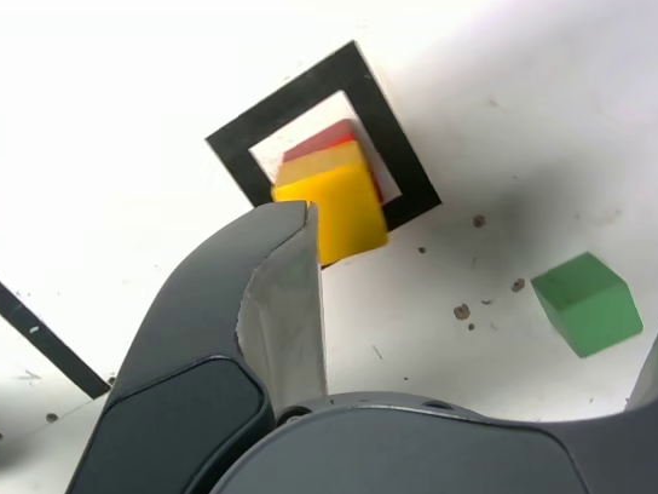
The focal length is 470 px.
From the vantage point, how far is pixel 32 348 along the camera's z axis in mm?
321

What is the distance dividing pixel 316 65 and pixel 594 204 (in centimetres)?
18.6

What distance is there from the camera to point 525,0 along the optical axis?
0.24m

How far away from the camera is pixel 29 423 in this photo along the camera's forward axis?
350mm

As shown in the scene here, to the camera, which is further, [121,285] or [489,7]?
[121,285]

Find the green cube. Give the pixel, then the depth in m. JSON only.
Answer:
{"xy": [586, 303], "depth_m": 0.273}

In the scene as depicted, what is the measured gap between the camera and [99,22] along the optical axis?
0.24 m

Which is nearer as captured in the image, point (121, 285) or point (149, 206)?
point (149, 206)

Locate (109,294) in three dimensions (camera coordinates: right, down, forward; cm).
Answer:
(-14.5, 3.2, 30.5)

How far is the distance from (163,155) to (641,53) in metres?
0.27

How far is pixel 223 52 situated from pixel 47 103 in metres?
0.10

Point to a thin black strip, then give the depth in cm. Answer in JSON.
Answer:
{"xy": [17, 312], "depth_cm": 30.9}

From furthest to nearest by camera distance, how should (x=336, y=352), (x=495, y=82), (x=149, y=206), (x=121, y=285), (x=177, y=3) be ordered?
(x=336, y=352)
(x=121, y=285)
(x=149, y=206)
(x=495, y=82)
(x=177, y=3)

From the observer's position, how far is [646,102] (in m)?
0.27

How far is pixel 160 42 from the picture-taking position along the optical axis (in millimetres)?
243

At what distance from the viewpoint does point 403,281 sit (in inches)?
12.15

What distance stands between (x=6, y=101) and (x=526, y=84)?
0.28 m

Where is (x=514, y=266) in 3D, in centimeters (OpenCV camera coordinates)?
(11.9, 1.3, 30.7)

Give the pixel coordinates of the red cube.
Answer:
[323,142]

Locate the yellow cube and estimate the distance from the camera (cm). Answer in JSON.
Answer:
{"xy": [338, 204], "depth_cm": 19.8}

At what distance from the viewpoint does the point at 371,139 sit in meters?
0.27
